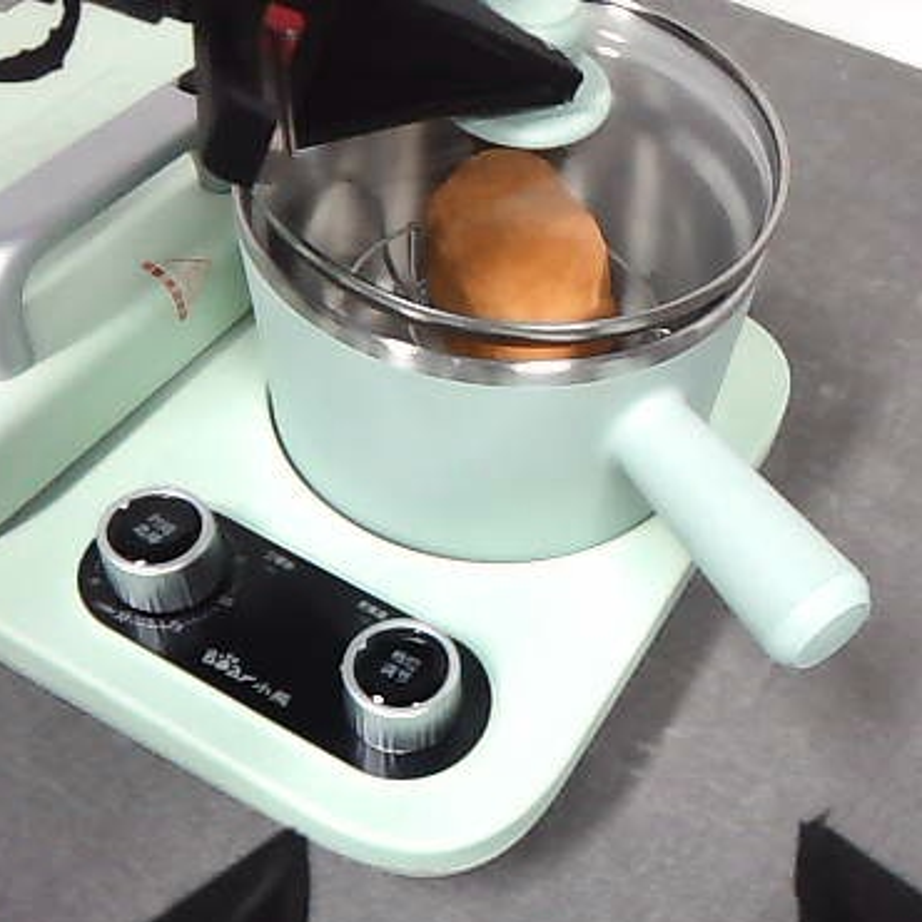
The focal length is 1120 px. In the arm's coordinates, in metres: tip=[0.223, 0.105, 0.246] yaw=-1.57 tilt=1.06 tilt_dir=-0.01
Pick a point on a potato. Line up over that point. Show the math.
Potato: at (514, 240)
Going straight down, the gripper lands: below the picture
Offset right in the picture ≈ -0.011 m
Offset up in the picture ≈ 0.229 m
Picture right, in the arm's axes = (cos(yaw), sin(yaw)) = (cos(-1.57), sin(-1.57)) = (0.001, -1.000)
Picture up, in the arm's axes = (-sin(yaw), cos(yaw)) = (1.000, 0.001)
Move = offset right * picture right + offset up * picture up = -0.011 * (0.001, -1.000) + 0.229 * (1.000, 0.001) = (0.229, 0.011) m
Target = tip + move = (0.223, 0.105) + (0.229, 0.011) = (0.452, 0.116) m
Length of the move = sqrt(0.229^2 + 0.011^2) = 0.229 m
Lined up before the move (within 0.02 m)? 0.229 >= 0.02, so no
